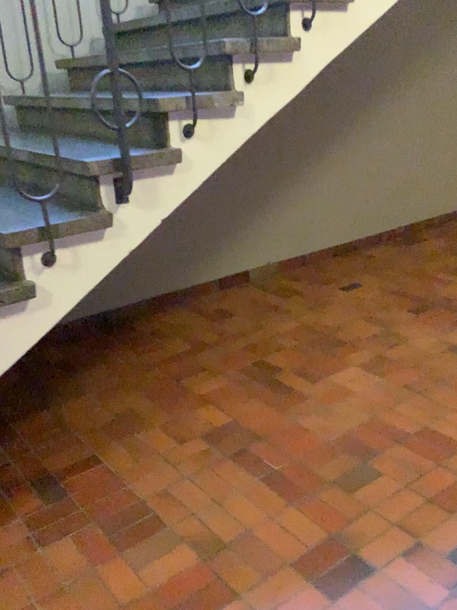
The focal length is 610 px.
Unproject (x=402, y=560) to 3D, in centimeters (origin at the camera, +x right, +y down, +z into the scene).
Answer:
(57, 83, 202)

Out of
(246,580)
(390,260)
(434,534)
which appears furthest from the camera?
(390,260)

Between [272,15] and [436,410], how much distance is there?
6.09 feet

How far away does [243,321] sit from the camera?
3.94 m

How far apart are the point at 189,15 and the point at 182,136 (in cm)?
92

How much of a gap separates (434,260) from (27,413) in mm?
3307

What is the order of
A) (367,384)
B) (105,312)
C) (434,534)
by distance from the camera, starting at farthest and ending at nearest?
(105,312), (367,384), (434,534)

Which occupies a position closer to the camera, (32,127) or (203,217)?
(32,127)

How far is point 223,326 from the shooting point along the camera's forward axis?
152 inches

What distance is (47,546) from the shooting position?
2169 millimetres

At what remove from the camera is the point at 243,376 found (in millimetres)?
3256

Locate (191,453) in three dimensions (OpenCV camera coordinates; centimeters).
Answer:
(-16, 63, 264)

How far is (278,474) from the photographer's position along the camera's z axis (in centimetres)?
247

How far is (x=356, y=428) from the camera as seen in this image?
274 cm

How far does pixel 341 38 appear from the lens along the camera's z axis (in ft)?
8.04

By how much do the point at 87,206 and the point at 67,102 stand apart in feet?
3.28

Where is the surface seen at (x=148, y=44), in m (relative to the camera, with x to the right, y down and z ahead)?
(-0.37, -1.22, 2.84)

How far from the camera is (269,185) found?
4.67 m

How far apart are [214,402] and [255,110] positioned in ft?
4.68

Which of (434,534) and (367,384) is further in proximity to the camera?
(367,384)

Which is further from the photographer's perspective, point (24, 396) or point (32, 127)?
point (24, 396)

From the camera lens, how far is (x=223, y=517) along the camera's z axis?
226 cm

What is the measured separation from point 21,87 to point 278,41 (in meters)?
1.67
